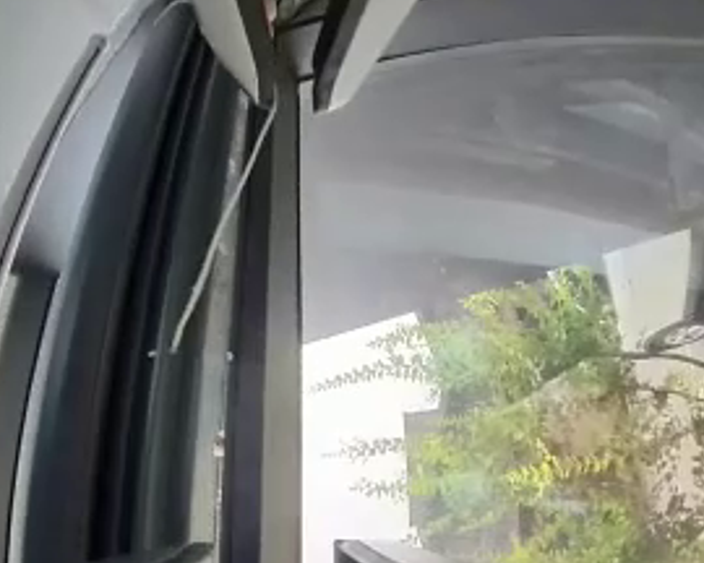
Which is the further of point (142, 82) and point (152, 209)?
point (142, 82)

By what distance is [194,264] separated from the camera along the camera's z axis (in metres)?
0.186

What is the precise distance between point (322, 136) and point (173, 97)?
0.424ft

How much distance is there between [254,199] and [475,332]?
158 mm

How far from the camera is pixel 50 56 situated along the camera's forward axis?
360 millimetres

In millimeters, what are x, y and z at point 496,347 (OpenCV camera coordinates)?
(84, 37, 222)

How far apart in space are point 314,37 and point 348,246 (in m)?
0.218

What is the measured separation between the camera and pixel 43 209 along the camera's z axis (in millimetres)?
538

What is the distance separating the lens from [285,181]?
0.930ft

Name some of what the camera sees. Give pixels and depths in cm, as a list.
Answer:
- bar (264,311): 21.4 cm

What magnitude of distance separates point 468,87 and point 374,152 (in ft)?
0.363

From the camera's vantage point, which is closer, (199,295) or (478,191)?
(199,295)

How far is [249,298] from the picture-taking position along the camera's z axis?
21.2 centimetres

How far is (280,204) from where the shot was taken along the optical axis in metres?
0.263

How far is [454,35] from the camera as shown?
34.7 centimetres

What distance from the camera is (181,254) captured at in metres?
0.184

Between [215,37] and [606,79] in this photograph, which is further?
[606,79]

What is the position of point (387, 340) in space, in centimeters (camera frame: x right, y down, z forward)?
(2.1, 3.5, 23.4)
